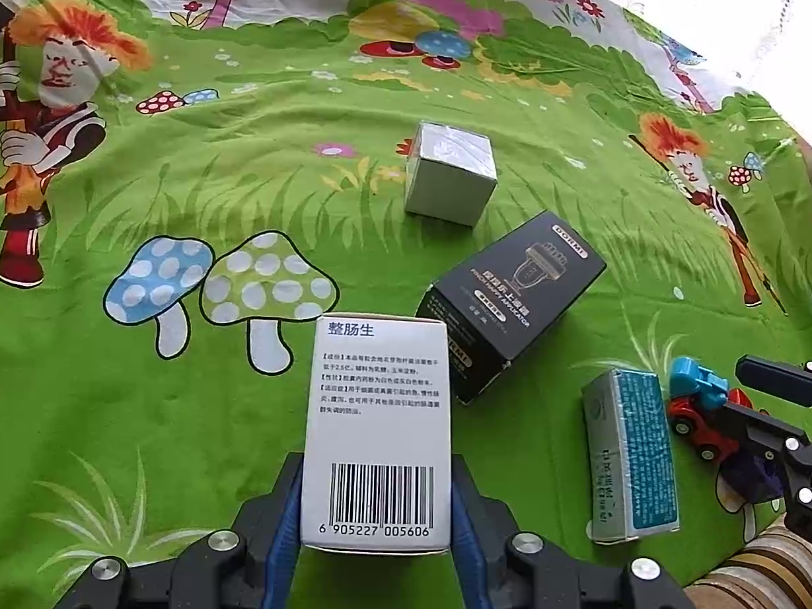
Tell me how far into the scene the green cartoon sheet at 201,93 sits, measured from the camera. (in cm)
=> 24.1
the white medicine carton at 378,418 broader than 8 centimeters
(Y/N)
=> N
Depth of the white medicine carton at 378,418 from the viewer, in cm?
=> 10.9
